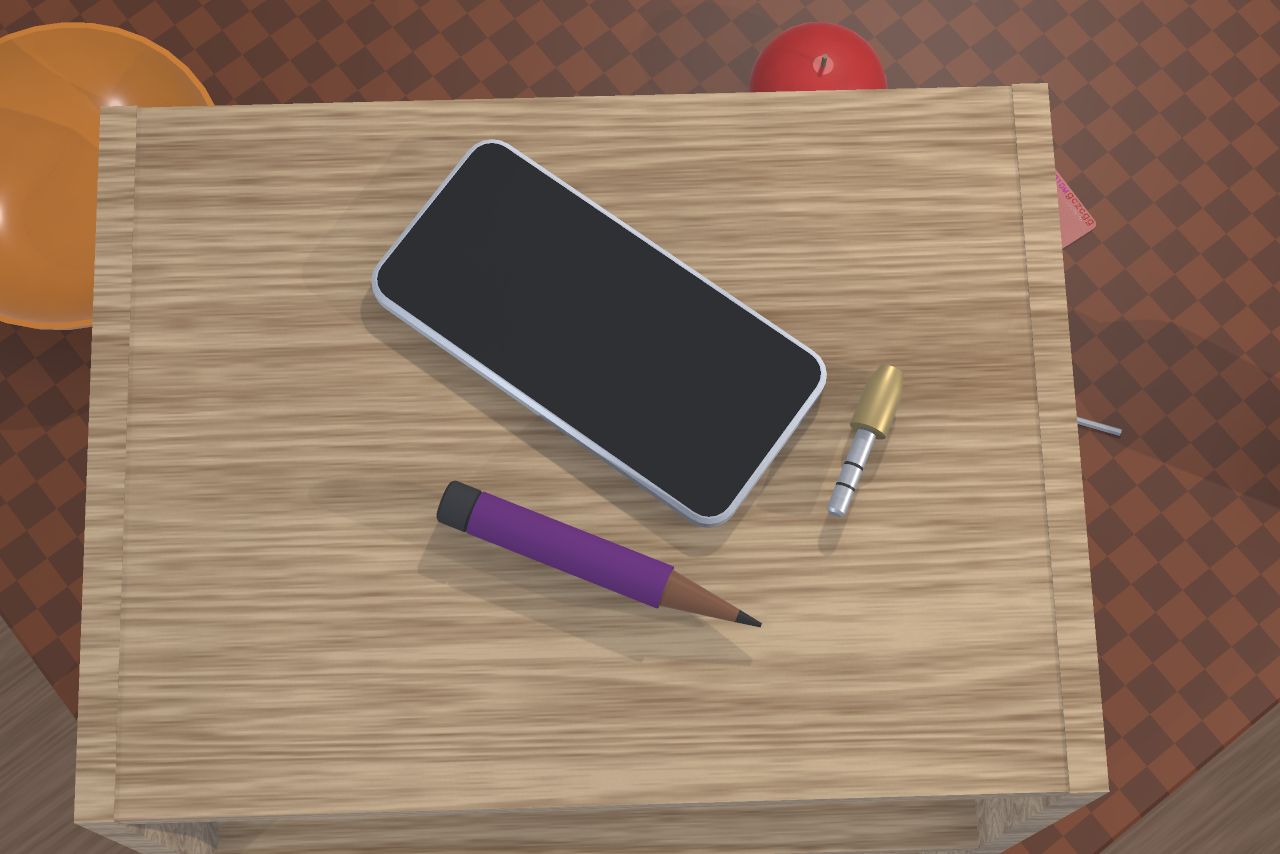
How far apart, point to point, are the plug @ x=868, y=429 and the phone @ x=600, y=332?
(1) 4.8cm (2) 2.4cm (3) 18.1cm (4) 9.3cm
4

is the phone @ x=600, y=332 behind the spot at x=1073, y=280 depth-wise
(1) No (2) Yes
1

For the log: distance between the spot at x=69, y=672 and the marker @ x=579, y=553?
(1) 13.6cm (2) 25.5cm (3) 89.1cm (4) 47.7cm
4

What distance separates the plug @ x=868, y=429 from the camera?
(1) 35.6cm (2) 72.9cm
2

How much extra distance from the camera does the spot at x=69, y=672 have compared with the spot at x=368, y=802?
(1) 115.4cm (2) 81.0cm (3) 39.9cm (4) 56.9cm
3

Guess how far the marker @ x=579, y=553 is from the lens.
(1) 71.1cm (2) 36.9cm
1

